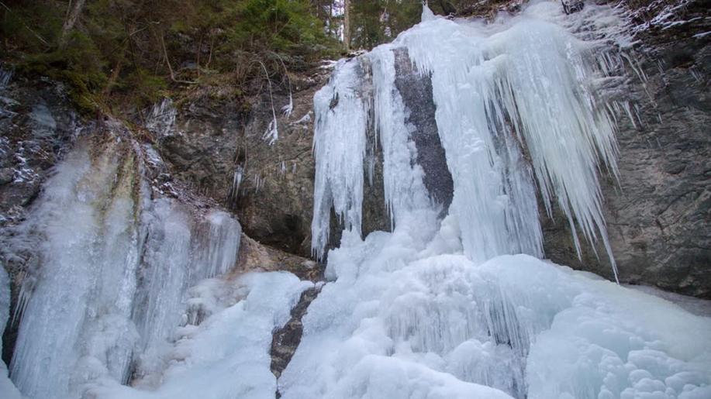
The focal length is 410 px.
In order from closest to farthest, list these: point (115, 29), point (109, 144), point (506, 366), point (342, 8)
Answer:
point (506, 366), point (109, 144), point (115, 29), point (342, 8)

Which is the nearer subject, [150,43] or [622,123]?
[622,123]

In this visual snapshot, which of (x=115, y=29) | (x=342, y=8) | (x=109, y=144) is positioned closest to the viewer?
(x=109, y=144)

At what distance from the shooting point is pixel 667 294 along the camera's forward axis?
4.07 metres

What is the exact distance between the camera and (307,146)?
633 cm

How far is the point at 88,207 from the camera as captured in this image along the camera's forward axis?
488cm

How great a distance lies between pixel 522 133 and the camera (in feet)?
15.9

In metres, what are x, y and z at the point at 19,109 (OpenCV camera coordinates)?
(-4.14, -1.11, 5.00)

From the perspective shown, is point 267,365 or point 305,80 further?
point 305,80

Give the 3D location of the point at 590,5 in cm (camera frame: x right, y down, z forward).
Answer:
(316, -262, 546)

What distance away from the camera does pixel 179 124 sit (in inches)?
267

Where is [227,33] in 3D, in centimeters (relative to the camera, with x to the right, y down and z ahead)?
(-239, -310, 757)

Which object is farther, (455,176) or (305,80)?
(305,80)

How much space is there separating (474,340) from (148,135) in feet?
18.7

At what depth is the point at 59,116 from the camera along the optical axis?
5262 mm

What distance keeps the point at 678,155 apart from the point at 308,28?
5975mm

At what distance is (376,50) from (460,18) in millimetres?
1720

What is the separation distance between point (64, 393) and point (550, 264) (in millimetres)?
5027

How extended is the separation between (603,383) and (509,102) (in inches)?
129

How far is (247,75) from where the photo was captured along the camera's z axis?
23.9ft

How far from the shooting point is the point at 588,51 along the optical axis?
16.0 ft

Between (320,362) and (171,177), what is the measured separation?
378 cm

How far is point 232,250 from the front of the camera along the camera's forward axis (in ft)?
19.5
